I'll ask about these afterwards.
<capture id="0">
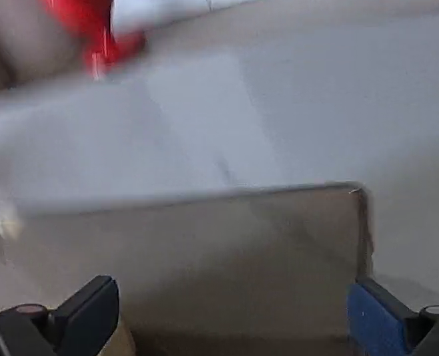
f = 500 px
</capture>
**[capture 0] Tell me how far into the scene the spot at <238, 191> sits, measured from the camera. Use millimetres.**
543 mm

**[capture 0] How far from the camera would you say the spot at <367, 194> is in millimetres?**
473 mm

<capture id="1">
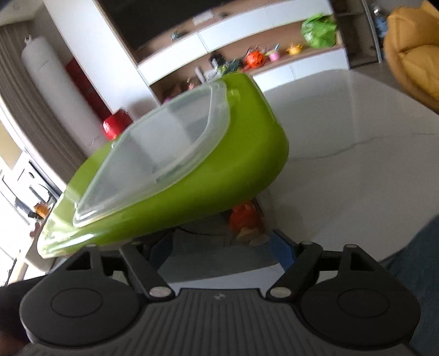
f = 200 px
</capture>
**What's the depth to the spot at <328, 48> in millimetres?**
1456 mm

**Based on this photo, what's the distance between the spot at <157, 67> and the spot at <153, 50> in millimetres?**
266 mm

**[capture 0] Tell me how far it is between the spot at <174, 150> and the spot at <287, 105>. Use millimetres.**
153 mm

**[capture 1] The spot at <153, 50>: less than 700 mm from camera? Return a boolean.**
false

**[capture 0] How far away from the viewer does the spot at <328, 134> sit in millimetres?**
553 mm

